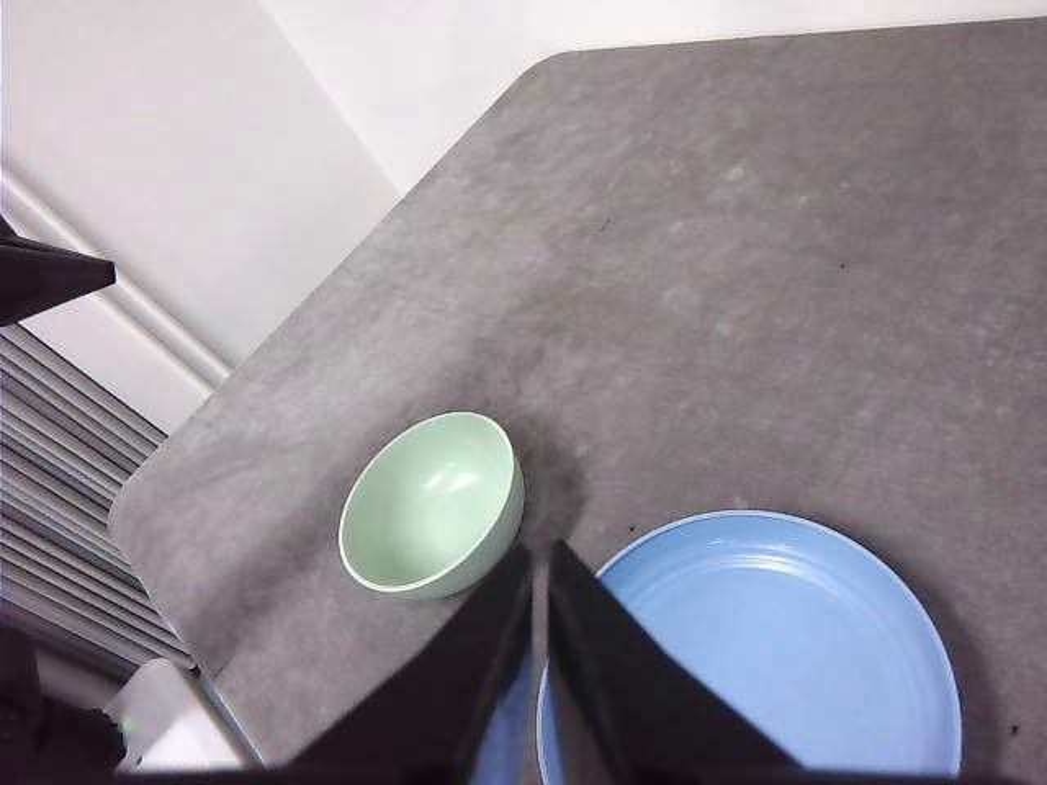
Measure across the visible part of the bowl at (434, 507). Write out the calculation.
Physical span ~ 13.7 cm
Edge pixels: (362, 582), (508, 436)
Apparent span = sqrt((508 - 362)**2 + (582 - 436)**2) = 206 px
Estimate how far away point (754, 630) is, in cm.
39.1
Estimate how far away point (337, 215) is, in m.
1.565
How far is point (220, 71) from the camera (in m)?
1.321
